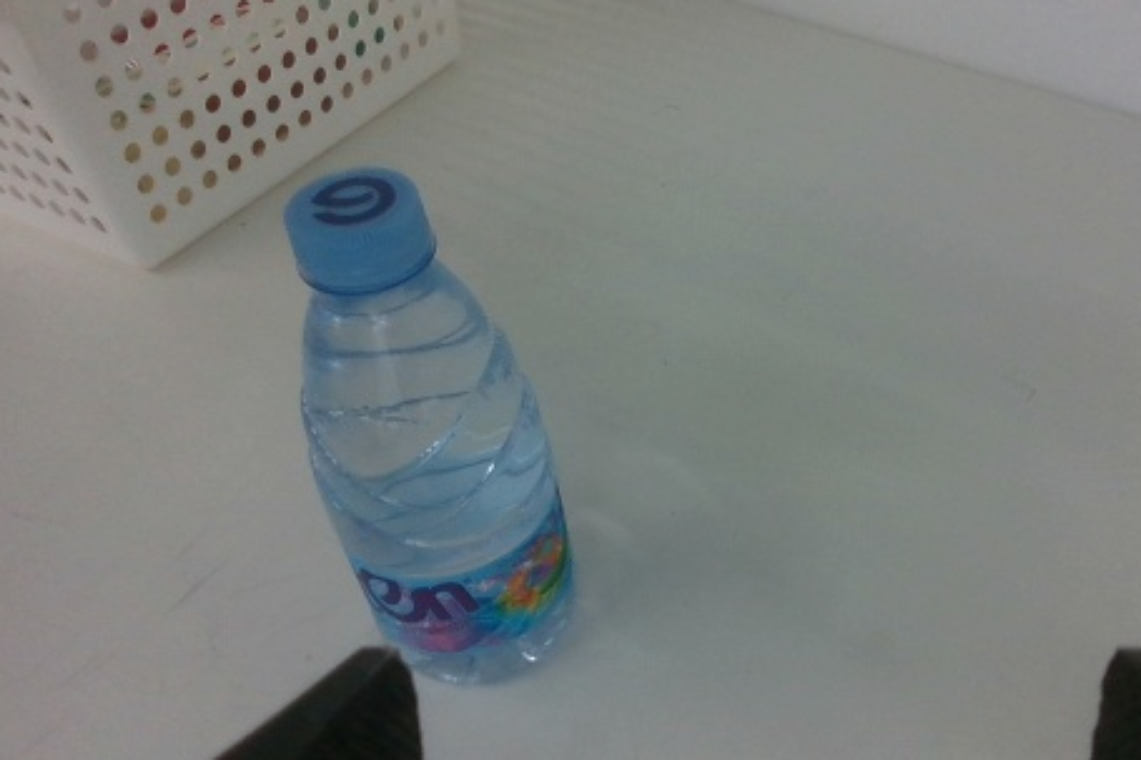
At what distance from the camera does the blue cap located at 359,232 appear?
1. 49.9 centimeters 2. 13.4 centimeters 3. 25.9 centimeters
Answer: 3. 25.9 centimeters
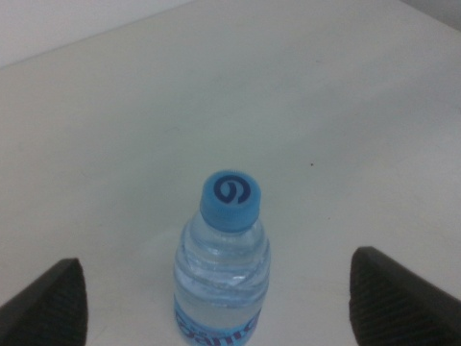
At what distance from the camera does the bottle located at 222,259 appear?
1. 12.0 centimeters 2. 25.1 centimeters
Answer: 2. 25.1 centimeters
